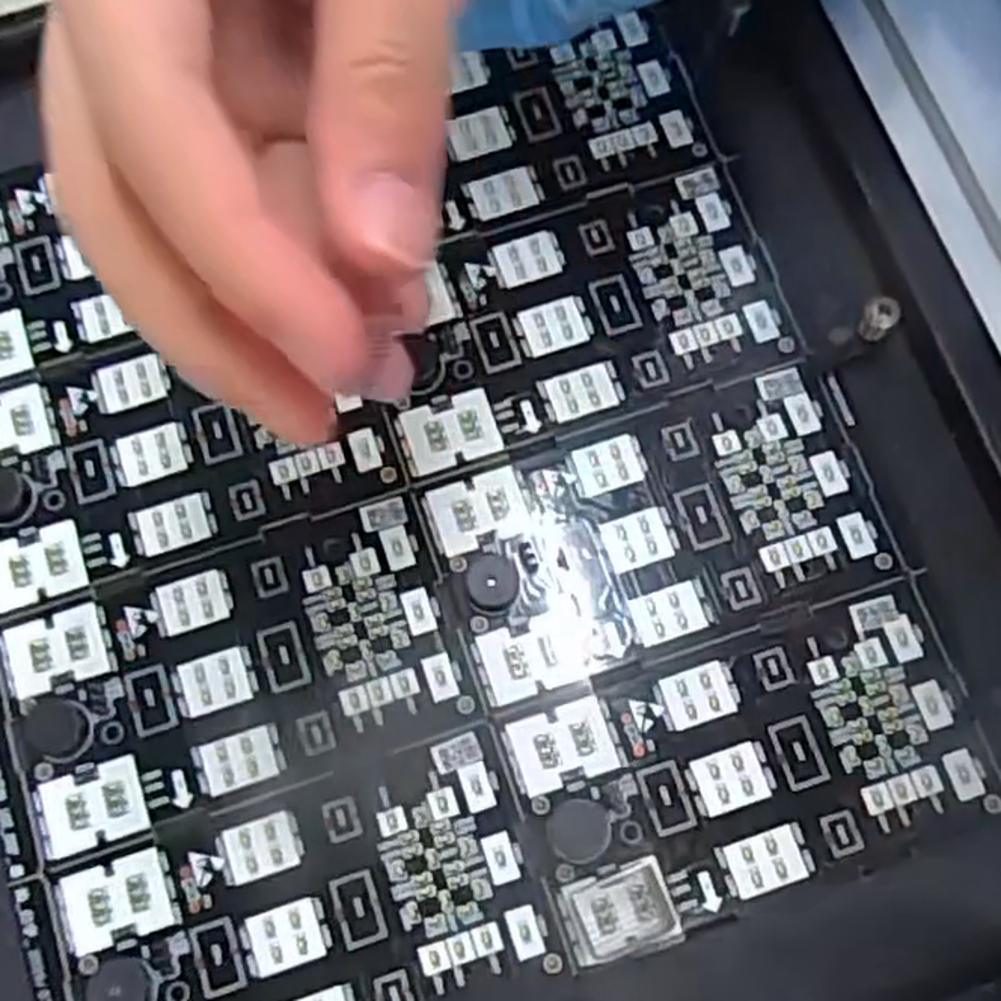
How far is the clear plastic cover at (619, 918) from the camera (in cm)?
20.1
